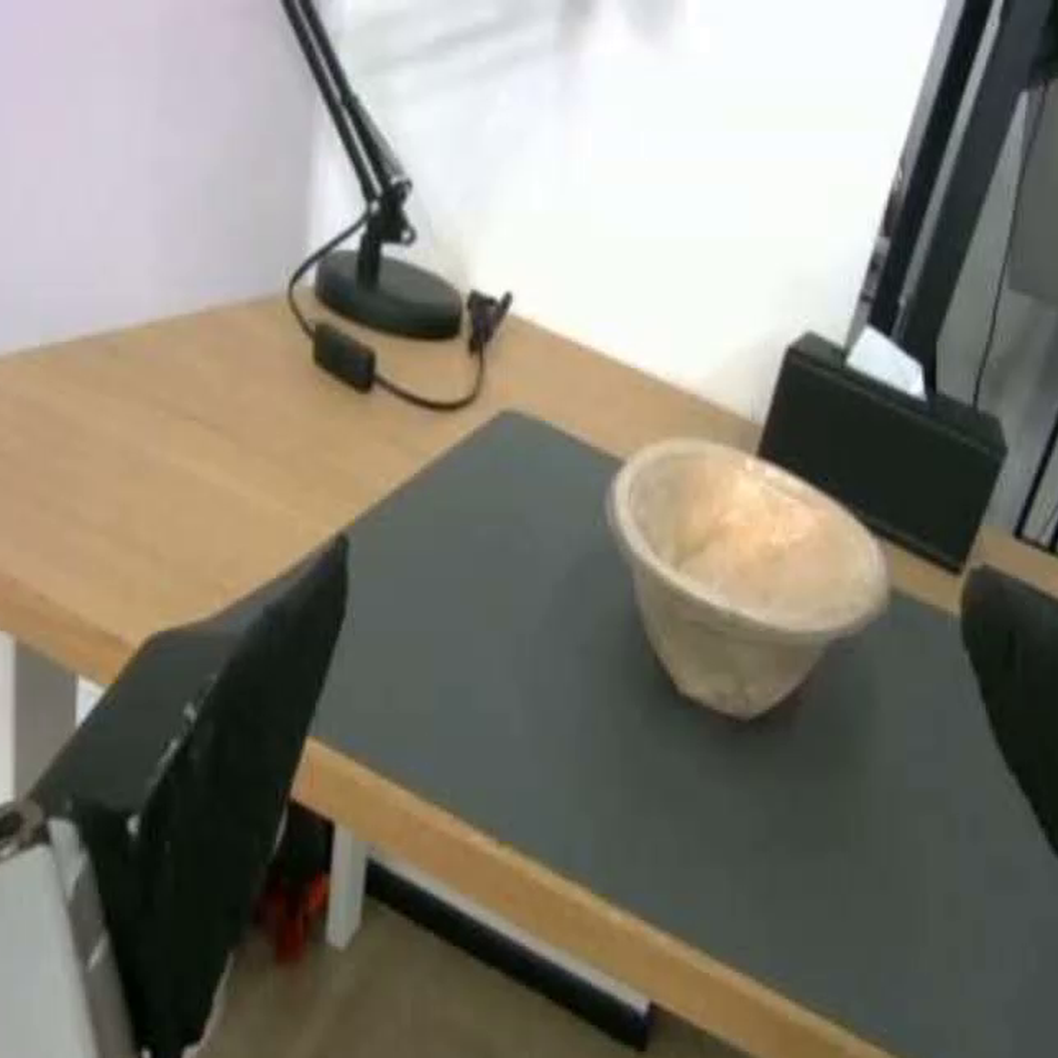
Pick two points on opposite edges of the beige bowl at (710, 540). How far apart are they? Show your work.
Actual size ≈ 13.9 cm
Edge pixels: (634, 455), (817, 658)
Size in the image = √((817 - 634)² + (658 - 455)²) = 273 px
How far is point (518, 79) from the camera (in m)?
0.896
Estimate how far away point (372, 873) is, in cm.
129.7
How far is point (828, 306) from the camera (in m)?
0.857
